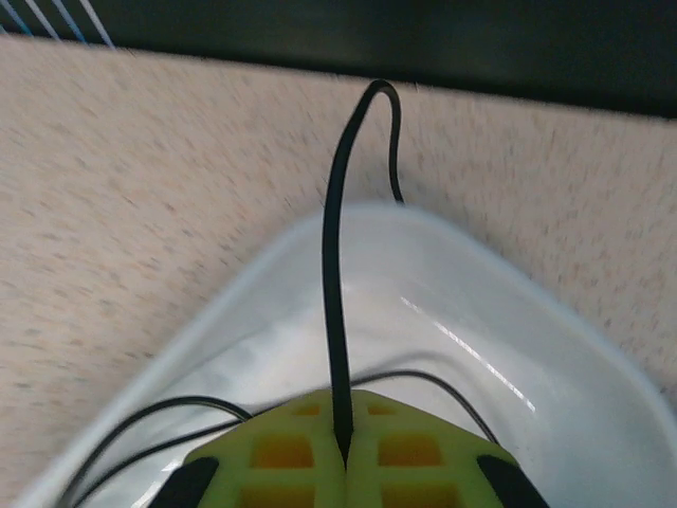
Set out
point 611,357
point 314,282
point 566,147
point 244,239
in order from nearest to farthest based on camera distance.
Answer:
point 611,357 → point 314,282 → point 244,239 → point 566,147

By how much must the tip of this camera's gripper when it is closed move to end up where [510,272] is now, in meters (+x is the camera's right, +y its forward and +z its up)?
(0.060, 0.055, 0.029)

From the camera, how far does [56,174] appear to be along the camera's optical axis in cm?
23.3

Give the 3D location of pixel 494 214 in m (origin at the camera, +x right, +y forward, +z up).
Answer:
(0.085, 0.228, 0.024)

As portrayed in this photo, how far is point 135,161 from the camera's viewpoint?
9.31 inches

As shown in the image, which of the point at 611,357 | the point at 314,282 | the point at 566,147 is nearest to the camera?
the point at 611,357

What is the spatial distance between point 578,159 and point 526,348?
0.136m

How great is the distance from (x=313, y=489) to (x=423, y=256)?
0.120 metres

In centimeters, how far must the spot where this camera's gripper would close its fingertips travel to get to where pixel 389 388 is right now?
10.6

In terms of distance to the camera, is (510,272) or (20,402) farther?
(20,402)

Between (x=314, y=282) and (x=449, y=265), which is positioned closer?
(x=449, y=265)

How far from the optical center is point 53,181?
232 mm

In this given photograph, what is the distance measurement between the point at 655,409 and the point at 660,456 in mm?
15

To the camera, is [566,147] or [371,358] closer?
[371,358]

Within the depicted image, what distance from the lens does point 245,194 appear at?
23.0cm

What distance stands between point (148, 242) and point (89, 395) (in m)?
0.079

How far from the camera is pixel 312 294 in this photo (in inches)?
7.59

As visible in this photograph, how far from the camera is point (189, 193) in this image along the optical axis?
23.0cm

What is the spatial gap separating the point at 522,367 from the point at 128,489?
16.8 centimetres

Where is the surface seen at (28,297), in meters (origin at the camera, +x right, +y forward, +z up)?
(-0.159, 0.209, -0.020)

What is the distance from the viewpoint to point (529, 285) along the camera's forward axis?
0.481 ft

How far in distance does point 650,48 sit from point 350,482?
26.9 cm

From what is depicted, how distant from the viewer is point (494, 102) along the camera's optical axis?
0.254 metres

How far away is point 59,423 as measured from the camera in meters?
0.189

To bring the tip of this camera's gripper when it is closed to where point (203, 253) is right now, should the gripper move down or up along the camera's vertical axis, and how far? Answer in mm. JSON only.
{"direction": "up", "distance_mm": 37}

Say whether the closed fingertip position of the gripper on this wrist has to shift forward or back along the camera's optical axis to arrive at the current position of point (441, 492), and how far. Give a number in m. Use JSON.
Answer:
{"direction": "back", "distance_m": 0.034}

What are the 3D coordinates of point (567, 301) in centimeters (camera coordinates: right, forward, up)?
(11.7, 21.2, -2.2)
